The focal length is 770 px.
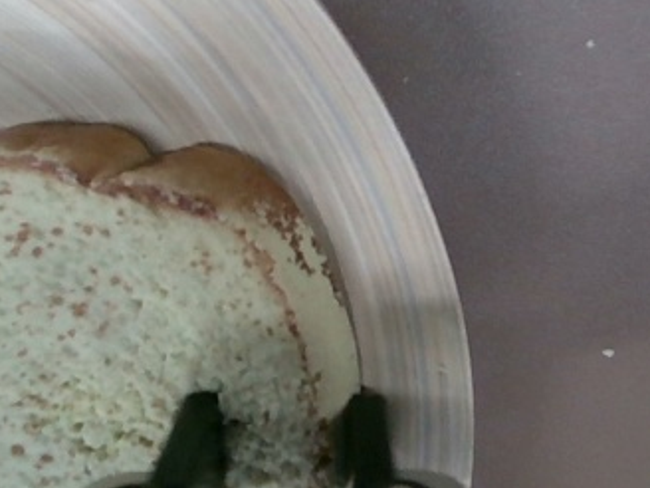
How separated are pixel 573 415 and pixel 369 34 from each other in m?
0.114

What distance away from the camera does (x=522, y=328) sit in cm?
19.8

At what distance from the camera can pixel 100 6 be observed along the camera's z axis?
0.451 feet

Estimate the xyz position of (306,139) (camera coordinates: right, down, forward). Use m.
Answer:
(-0.003, -0.019, 0.140)

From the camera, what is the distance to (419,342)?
0.494 feet

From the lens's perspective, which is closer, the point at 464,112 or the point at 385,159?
the point at 385,159

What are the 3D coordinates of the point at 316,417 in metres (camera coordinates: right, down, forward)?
(-0.002, 0.032, 0.150)

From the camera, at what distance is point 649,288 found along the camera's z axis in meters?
0.193

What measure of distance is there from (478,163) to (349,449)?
2.90 inches

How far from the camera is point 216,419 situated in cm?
15.7

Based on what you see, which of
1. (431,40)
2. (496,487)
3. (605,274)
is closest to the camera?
(431,40)

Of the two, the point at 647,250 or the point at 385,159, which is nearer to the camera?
the point at 385,159

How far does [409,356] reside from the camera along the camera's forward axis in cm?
15.3

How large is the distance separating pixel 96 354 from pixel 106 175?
37 mm

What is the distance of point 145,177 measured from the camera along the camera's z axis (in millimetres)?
138

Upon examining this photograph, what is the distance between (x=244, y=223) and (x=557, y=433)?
11.8 cm

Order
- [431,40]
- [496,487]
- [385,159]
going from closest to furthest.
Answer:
[385,159] < [431,40] < [496,487]

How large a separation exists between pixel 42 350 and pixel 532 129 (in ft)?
0.384

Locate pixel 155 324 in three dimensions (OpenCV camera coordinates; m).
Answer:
(-0.032, 0.015, 0.148)

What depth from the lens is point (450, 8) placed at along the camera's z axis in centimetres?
16.8

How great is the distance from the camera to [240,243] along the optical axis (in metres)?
0.138

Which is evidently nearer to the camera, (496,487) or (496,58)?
(496,58)

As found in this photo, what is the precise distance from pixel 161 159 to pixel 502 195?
0.083m
